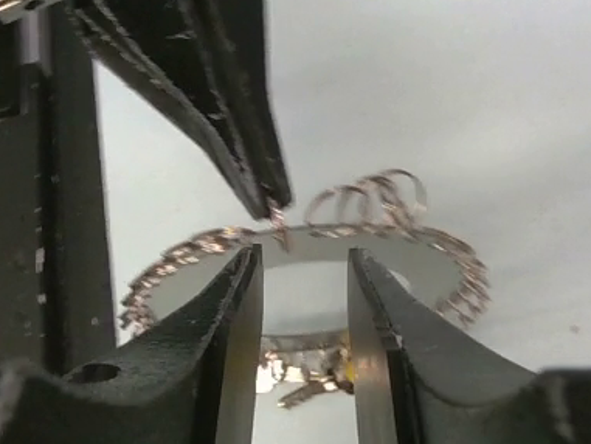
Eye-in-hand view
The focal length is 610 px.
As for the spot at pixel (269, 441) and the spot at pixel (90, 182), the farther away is the spot at pixel (90, 182).
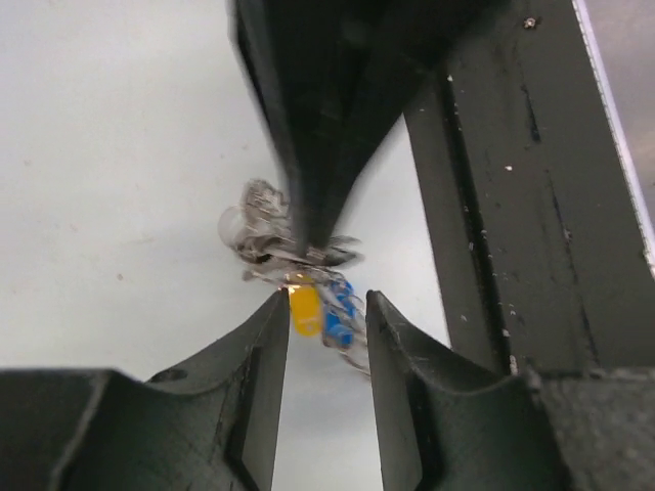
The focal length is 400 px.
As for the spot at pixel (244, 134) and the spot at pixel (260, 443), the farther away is the spot at pixel (244, 134).
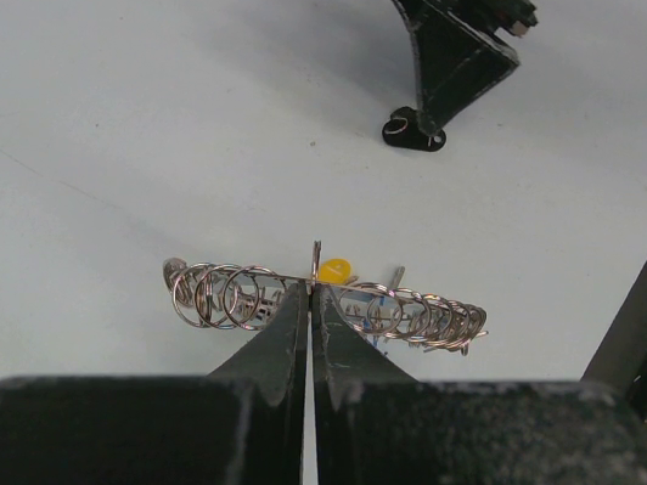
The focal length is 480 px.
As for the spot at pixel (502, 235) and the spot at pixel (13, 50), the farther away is the spot at pixel (13, 50).
